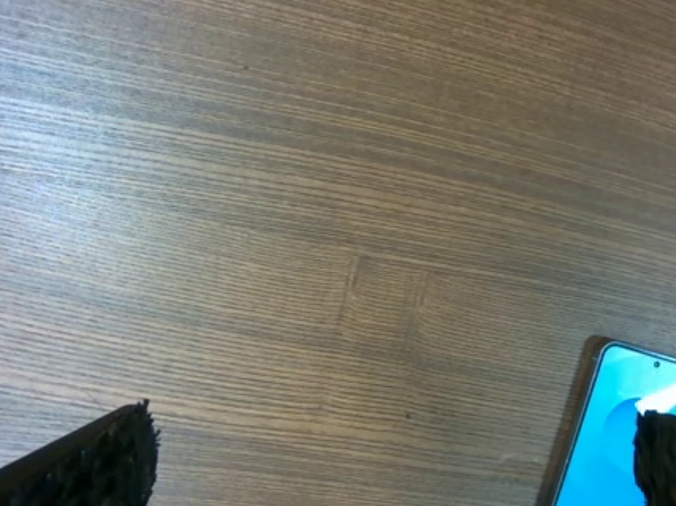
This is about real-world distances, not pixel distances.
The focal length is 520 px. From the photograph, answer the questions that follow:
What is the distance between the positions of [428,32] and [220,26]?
0.335ft

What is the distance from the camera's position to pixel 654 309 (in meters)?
0.273

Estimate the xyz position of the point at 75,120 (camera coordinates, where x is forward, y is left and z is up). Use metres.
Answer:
(0.253, 0.120, 0.061)

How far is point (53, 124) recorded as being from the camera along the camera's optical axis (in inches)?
9.96

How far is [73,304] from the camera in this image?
0.257 metres

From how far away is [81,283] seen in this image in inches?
10.10

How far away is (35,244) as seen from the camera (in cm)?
25.5

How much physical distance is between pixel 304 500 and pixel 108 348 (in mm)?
123

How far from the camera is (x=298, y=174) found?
0.259 m

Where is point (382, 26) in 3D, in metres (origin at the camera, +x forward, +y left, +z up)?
(0.259, -0.023, 0.115)

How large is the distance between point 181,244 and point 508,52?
0.636 ft

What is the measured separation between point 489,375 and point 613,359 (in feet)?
0.230

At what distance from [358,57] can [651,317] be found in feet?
0.711

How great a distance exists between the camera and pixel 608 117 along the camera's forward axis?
266 millimetres

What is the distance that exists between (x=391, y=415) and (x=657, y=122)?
220mm

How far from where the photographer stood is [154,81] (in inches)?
10.02

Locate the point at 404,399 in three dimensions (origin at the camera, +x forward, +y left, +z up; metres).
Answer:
(0.267, -0.035, -0.077)

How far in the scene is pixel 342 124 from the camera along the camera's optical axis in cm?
26.0
